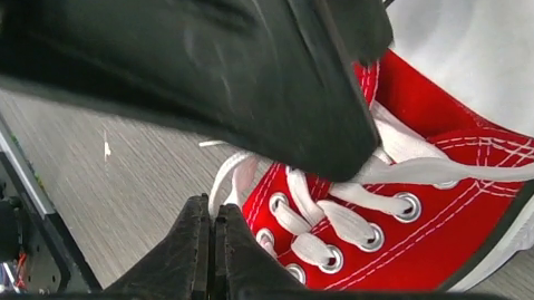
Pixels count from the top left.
please estimate depth for the eyelets at x=406, y=209
Give it in m. Just the number. 0.156
How far left or right of the fingertips is the eyelets at x=406, y=209? Give it in m. right 0.062
